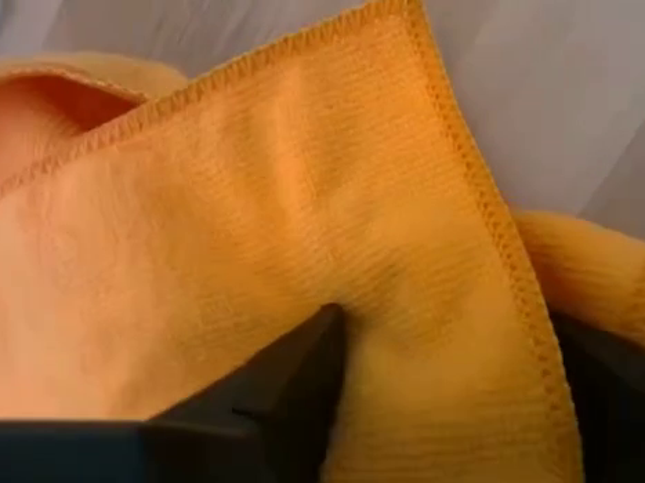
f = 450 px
> depth from camera for the stitched hem seen at 503,246
A rough figure will do.
About 4 in from the camera.
> Move the jaws to point at the stitched hem seen at 503,246: how far each way? A rough figure will do.
Jog 1 in to the right and 1 in up.
